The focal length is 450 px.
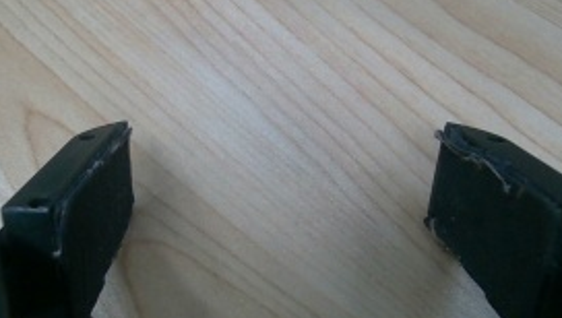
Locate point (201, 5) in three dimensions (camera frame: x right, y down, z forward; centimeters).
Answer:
(-2.4, -4.7, 13.3)

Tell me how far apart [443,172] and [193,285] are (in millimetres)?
56

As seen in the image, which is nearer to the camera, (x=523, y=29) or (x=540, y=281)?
(x=540, y=281)

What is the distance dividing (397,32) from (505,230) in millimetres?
76

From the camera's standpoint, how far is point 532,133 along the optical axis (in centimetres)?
12.1

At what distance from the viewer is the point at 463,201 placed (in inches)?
3.32

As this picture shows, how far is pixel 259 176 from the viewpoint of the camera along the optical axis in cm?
11.0

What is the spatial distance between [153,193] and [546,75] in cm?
11.1

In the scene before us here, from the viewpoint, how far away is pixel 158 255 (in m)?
0.099

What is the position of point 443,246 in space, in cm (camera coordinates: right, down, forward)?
(3.6, 2.0, 10.6)

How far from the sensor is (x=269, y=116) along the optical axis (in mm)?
117

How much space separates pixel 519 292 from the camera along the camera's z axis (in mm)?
72

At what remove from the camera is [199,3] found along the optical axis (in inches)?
5.24

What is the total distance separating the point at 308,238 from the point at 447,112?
5.1 centimetres

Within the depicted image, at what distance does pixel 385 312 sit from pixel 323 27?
0.079 metres

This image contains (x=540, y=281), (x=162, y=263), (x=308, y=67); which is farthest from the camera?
(x=308, y=67)

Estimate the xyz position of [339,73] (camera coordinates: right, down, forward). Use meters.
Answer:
(0.016, -0.024, 0.125)

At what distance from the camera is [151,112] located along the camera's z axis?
11.5 centimetres

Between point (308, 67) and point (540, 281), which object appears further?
point (308, 67)

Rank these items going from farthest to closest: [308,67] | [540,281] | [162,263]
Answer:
1. [308,67]
2. [162,263]
3. [540,281]

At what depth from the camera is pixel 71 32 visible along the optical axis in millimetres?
125

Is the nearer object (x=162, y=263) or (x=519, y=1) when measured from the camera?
(x=162, y=263)

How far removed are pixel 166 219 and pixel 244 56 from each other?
0.167 feet
